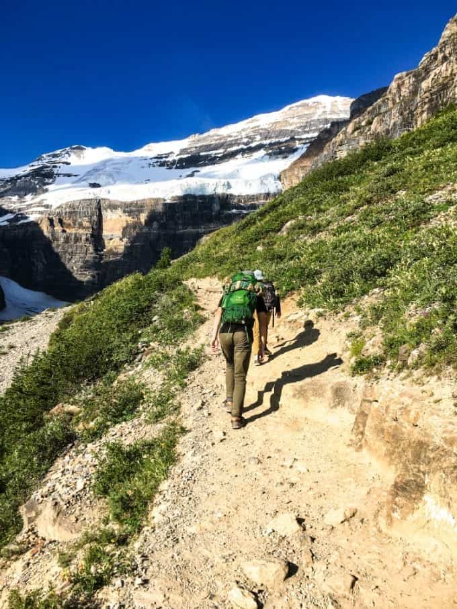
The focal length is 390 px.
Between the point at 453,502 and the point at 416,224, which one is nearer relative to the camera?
the point at 453,502

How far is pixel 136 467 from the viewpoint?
6535 millimetres

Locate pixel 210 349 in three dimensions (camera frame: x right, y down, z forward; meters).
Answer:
(-0.50, 1.27, 11.04)

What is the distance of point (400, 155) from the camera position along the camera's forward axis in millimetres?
21641

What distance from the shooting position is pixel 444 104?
27.1 m

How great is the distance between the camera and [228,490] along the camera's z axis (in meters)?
5.38

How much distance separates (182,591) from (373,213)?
13971 mm

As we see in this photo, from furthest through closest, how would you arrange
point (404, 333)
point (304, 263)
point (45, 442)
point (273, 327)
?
point (304, 263)
point (273, 327)
point (45, 442)
point (404, 333)

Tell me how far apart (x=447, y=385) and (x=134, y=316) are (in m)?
11.6

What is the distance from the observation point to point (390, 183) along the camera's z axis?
17.1 m

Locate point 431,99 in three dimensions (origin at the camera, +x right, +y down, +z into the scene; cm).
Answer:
(1457, -1469, 2798)

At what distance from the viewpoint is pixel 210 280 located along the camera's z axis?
18.0 meters

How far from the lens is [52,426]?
8.83 meters

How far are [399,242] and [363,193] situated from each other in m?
7.65

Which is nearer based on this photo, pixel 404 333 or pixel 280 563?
pixel 280 563

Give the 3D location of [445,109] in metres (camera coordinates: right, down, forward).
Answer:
(14.47, -13.01, 26.06)

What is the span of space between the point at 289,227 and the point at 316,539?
16025 mm

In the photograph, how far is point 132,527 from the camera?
5105 millimetres

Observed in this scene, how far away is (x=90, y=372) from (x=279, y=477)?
767 cm

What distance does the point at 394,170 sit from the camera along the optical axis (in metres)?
19.0

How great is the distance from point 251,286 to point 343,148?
29189mm

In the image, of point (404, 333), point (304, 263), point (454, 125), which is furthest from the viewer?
point (454, 125)

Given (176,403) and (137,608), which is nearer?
(137,608)
